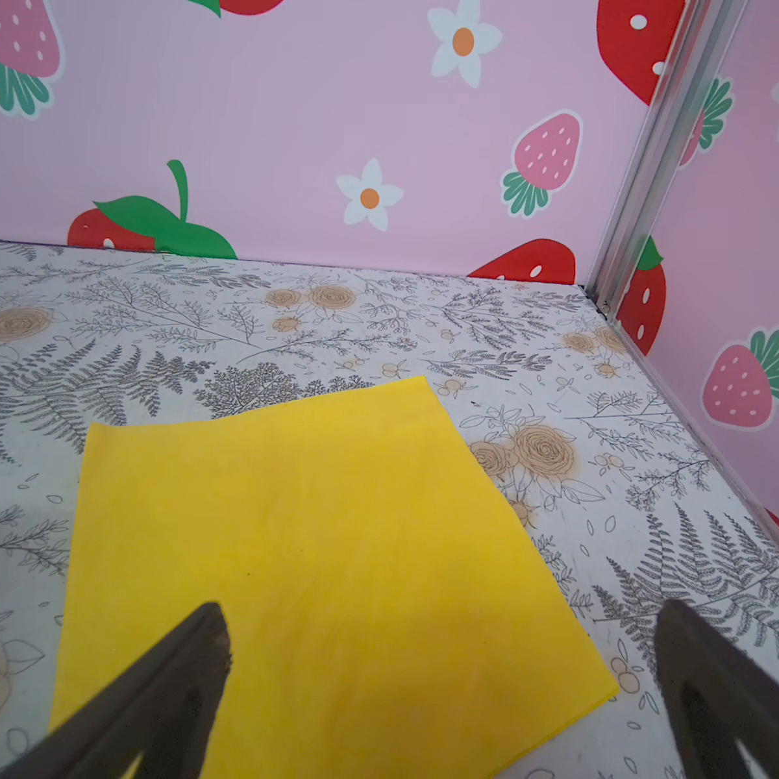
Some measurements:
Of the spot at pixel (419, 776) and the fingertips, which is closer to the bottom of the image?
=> The spot at pixel (419, 776).
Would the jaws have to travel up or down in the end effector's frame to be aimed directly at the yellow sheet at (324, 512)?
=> Down.
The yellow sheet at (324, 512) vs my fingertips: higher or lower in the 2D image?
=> Higher.
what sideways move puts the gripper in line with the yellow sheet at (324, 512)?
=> Left: 5.7 cm.
